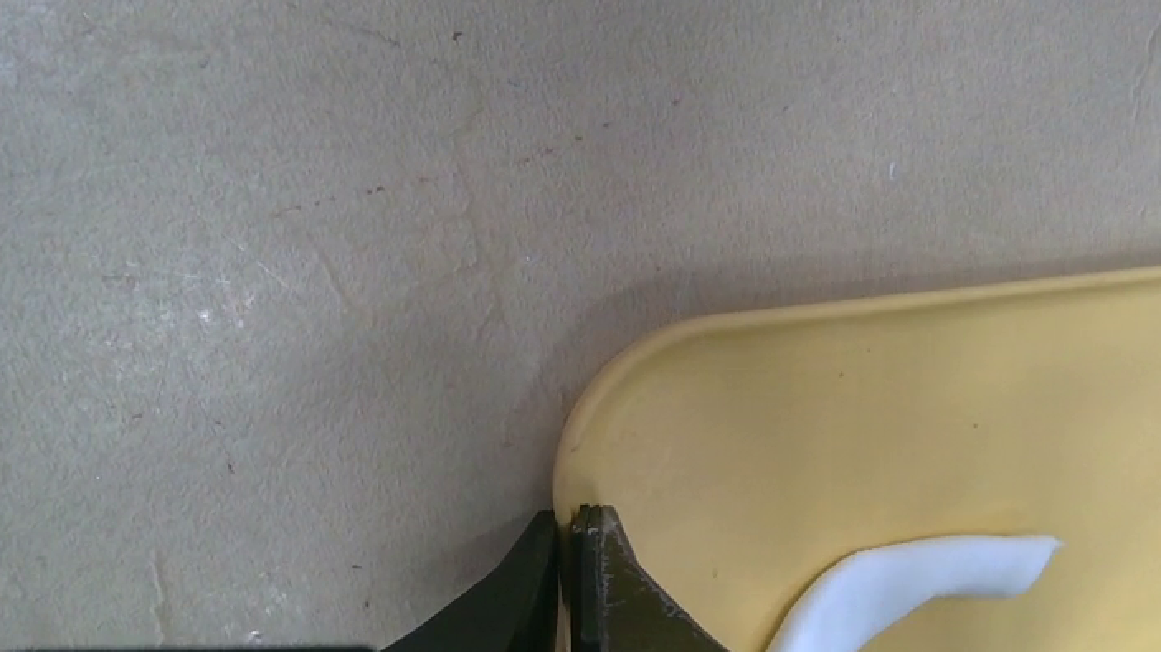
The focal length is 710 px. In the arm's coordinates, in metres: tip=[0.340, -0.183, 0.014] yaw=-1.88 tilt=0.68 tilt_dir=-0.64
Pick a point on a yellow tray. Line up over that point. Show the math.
Yellow tray: pixel (1075, 408)
Going straight down, the gripper lands at: (575, 512)
Error right in the picture ≈ 0.133 m
Error up in the picture ≈ 0.016 m
Picture right, in the arm's axes = (cos(yaw), sin(yaw)) = (cos(-1.88), sin(-1.88)) = (-0.304, -0.953)
Picture up, in the arm's axes = (-sin(yaw), cos(yaw)) = (0.953, -0.304)
Move = error right × picture right + error up × picture up = 0.133 × (-0.304, -0.953) + 0.016 × (0.953, -0.304) = (-0.025, -0.132) m
Target = tip + move = (0.340, -0.183) + (-0.025, -0.132) = (0.315, -0.315) m
Length of the move = √((-0.025)² + (-0.132)²) = 0.134 m
Already lined up (within 0.02 m)? 0.134 ≥ 0.02, so no
